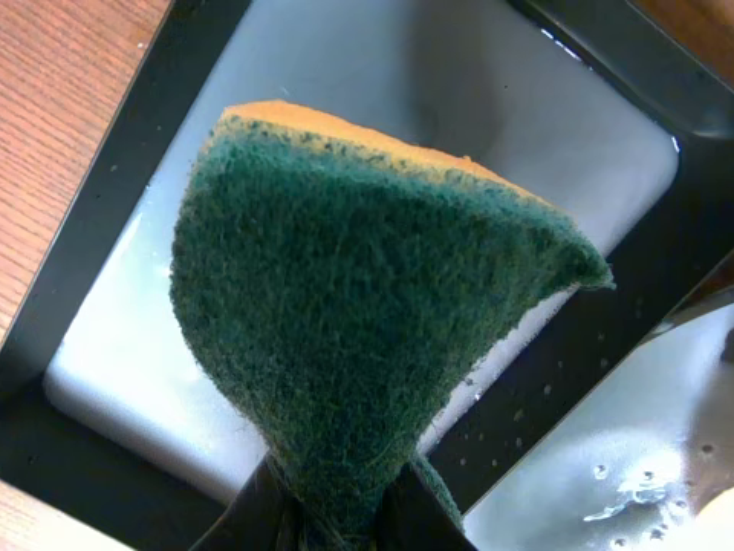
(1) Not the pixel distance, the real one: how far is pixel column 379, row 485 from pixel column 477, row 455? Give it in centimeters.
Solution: 15.8 cm
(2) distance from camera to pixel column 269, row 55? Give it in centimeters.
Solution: 18.1 cm
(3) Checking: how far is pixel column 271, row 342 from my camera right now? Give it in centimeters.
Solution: 6.8 cm
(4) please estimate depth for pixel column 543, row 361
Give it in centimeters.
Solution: 21.0 cm
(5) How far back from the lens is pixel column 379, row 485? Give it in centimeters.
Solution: 6.9 cm
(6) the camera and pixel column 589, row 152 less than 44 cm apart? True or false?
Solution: true
